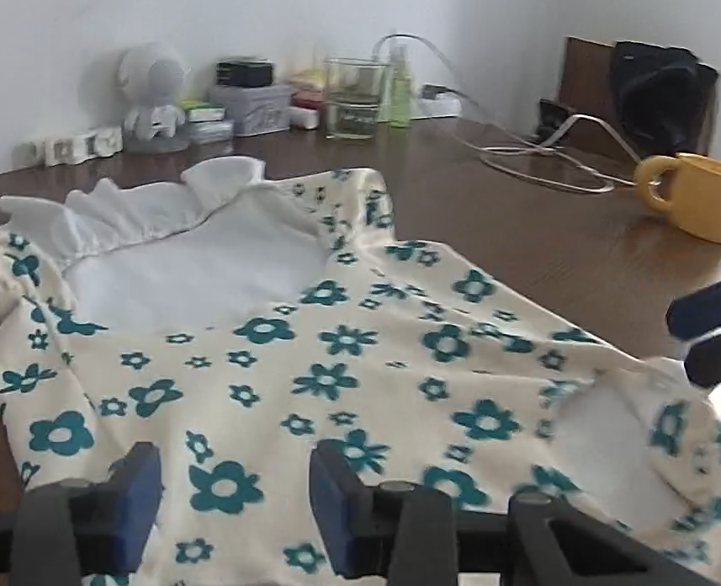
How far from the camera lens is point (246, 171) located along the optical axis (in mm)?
507

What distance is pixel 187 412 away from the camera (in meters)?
0.27

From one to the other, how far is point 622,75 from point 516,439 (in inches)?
49.29

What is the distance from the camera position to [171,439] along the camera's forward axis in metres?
0.25

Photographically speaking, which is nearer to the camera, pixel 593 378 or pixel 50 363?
pixel 50 363

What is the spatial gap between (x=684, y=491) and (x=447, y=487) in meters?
0.12

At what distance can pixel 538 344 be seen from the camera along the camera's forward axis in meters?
0.36

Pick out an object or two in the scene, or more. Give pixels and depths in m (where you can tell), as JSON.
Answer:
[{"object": "yellow mug", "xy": [699, 207], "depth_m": 0.639}, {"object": "glass", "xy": [352, 109]}]

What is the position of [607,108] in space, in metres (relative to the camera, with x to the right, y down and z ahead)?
(0.590, -0.424, 1.344)

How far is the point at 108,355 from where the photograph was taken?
0.30m

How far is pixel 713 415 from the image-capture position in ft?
0.83

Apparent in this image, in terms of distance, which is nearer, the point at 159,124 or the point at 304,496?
the point at 304,496

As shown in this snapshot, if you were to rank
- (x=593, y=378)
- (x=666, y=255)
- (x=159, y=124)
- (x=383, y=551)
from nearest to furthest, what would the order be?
(x=383, y=551) < (x=593, y=378) < (x=666, y=255) < (x=159, y=124)

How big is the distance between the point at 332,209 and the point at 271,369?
0.20 m

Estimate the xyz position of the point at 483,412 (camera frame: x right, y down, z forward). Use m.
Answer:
(0.063, 0.059, 0.306)

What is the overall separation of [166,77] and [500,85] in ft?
3.40

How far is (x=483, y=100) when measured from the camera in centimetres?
144.0

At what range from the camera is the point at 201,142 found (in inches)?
29.93
